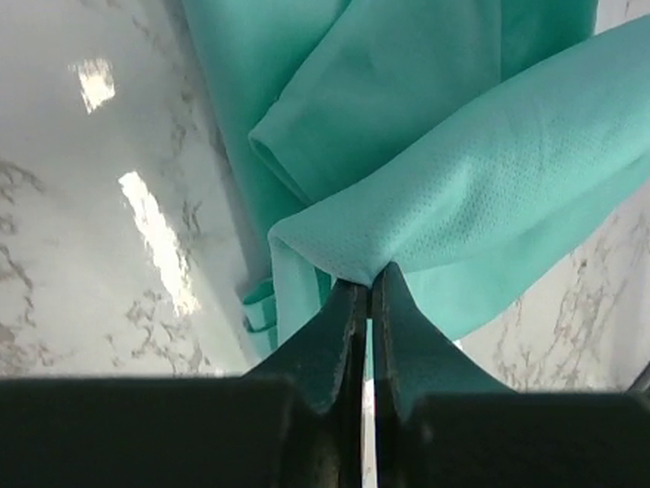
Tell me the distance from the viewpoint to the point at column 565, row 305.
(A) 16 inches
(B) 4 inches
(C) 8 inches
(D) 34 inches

A

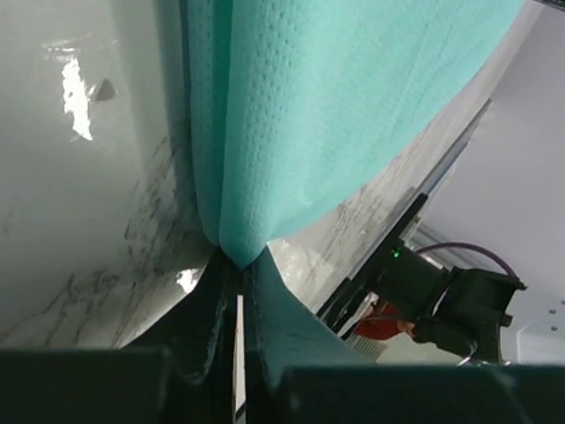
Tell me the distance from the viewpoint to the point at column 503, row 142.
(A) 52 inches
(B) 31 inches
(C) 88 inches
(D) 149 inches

B

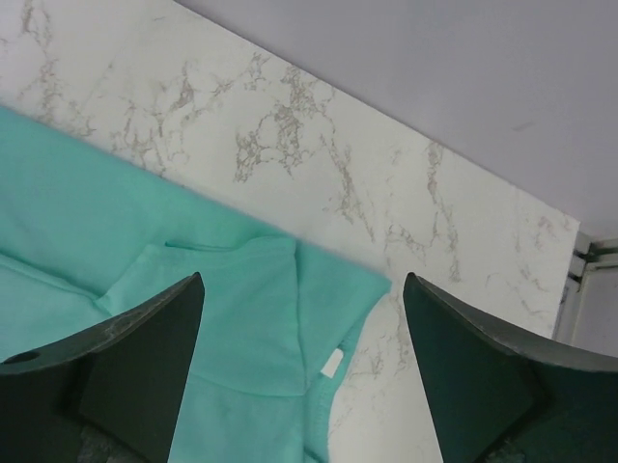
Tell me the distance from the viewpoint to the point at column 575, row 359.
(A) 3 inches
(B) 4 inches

A

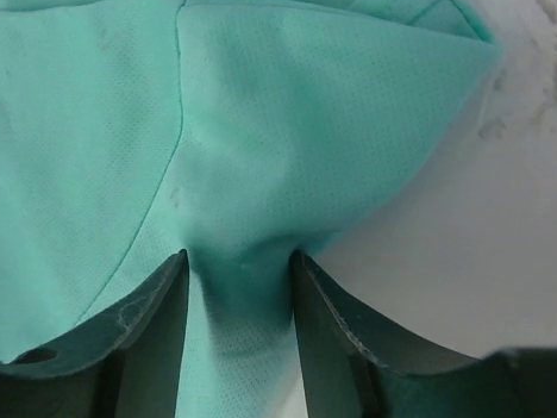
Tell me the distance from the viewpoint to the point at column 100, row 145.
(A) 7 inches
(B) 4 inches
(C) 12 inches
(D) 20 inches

A

